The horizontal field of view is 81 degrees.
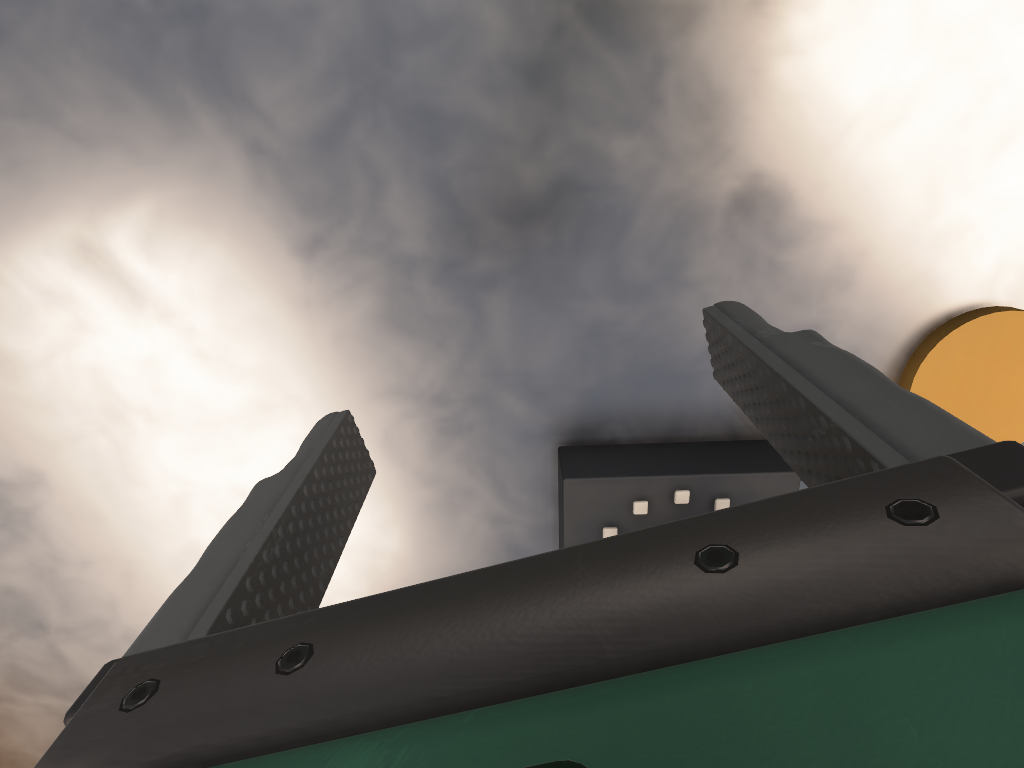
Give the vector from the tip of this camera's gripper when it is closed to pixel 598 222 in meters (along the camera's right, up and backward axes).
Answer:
(0.051, 0.108, -0.203)

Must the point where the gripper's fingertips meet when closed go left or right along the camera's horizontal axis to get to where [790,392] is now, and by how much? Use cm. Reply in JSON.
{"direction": "right", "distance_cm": 5.0}

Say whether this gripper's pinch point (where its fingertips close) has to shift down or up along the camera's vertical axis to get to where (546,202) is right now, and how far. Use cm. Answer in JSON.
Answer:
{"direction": "up", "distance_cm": 12.0}

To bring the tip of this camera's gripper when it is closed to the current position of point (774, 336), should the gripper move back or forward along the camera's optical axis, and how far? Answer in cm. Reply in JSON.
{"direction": "back", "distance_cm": 4.7}

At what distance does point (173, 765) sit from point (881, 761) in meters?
0.066

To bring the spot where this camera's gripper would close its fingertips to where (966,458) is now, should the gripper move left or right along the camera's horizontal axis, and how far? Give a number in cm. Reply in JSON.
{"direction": "right", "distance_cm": 5.6}

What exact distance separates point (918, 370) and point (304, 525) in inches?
16.82

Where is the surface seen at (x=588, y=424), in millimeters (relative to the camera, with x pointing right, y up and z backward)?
(56, -30, -441)

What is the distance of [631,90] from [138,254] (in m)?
0.336

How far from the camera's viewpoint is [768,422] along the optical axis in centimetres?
13.9

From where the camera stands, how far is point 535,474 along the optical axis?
1.497 ft

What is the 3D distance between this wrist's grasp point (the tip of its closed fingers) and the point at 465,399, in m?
0.252

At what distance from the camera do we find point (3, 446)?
45.0 centimetres

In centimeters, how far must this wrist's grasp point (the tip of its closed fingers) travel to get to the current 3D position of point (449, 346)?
24.1

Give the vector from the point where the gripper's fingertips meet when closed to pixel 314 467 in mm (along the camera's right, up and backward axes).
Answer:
(-57, -18, 31)

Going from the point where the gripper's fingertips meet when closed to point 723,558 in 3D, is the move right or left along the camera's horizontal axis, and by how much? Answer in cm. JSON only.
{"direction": "right", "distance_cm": 1.7}

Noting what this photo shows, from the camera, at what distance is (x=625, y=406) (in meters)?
0.436

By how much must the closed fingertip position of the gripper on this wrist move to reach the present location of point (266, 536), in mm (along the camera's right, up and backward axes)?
(-57, -29, 60)

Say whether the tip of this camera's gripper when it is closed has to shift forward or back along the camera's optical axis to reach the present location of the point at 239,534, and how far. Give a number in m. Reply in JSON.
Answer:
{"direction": "back", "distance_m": 0.057}

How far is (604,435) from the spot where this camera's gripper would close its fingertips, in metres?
0.268
